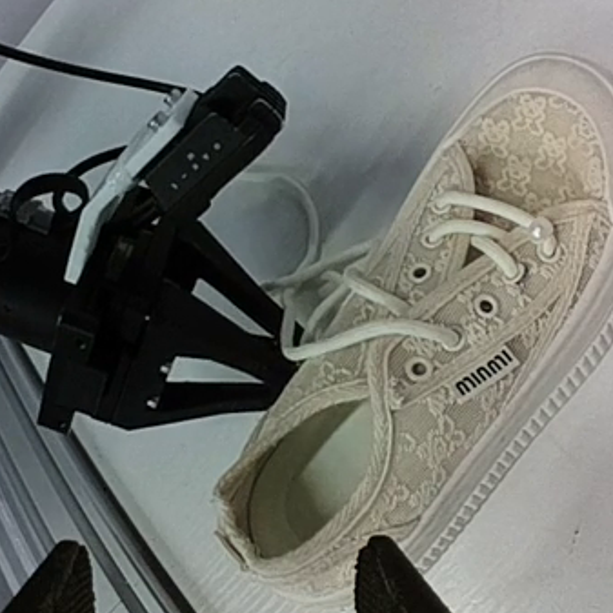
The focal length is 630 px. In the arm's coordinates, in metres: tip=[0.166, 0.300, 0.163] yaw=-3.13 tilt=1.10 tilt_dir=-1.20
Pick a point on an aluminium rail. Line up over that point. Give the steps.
Aluminium rail: pixel (20, 430)
Going straight down, the gripper lands at: (471, 556)
Offset right in the picture ≈ -0.271 m
Offset up in the picture ≈ 0.088 m
Picture right, in the arm's axes = (cos(yaw), sin(yaw)) = (cos(-3.13), sin(-3.13)) = (-1.000, -0.012)
Picture up, in the arm's axes = (-sin(yaw), cos(yaw)) = (0.012, -1.000)
Move = offset right × picture right + offset up × picture up = -0.271 × (-1.000, -0.012) + 0.088 × (0.012, -1.000) = (0.272, -0.085) m
Target = tip + move = (0.166, 0.300) + (0.272, -0.085) = (0.438, 0.215) m
Distance to move = √(0.272² + (-0.085)²) = 0.285 m
Lined up already (within 0.02 m)? 0.285 ≥ 0.02, so no
